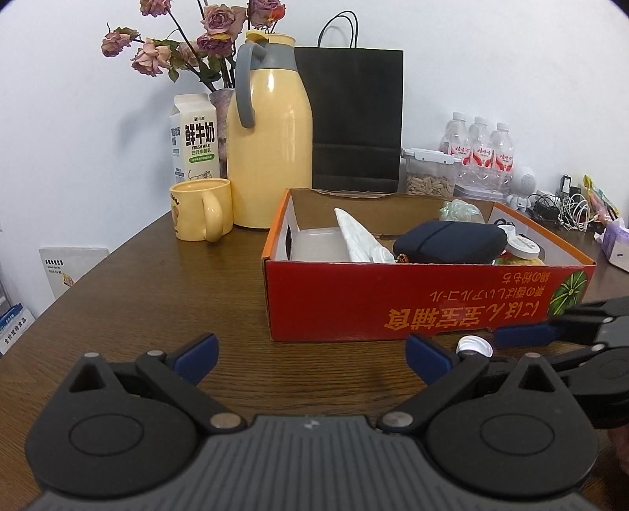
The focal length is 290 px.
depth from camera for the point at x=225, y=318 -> Approx. 24.6 centimeters.
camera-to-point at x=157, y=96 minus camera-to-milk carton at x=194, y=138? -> Approx. 11.5 centimeters.
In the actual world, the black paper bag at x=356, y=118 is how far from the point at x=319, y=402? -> Approx. 49.2 centimeters.
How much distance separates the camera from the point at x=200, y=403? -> Approx. 6.4 centimeters.
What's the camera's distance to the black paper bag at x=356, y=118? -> Approx. 49.8 centimeters.
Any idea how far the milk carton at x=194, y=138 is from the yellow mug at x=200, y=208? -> Approx. 17.7 centimeters.
